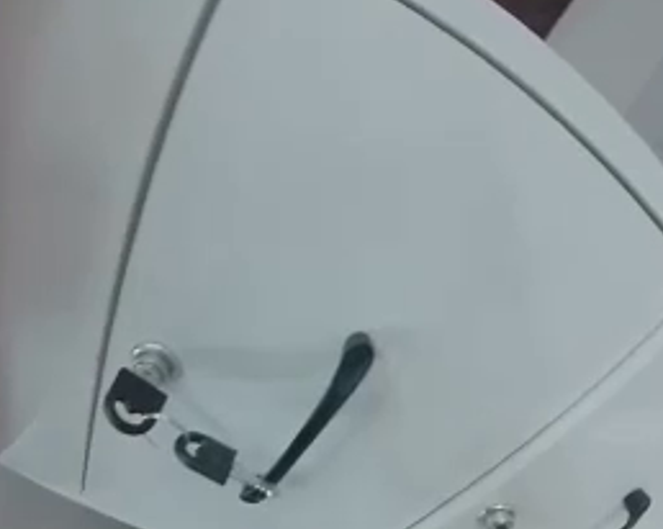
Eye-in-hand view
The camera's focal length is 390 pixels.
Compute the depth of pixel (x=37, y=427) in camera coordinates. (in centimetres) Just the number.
16.8

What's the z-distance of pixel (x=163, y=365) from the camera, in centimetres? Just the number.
14.7

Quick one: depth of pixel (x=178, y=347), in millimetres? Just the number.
145

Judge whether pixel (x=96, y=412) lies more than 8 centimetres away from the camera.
yes

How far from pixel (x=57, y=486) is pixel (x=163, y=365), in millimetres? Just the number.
146

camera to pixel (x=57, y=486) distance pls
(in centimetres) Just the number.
18.6

